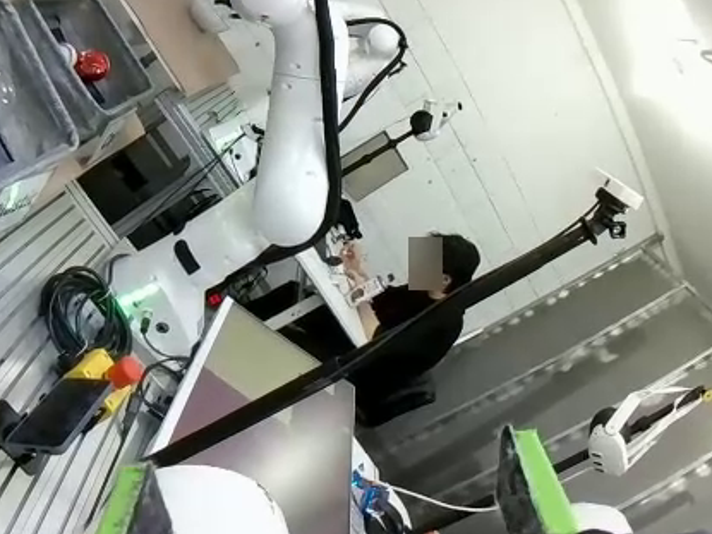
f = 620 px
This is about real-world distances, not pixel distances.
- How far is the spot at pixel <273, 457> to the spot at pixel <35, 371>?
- 42.5 cm
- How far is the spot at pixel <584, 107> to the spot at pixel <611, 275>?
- 108.9 cm
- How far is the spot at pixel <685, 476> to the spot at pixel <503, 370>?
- 137.3 cm
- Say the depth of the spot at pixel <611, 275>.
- 376.3 cm
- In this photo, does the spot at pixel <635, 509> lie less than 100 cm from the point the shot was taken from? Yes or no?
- no
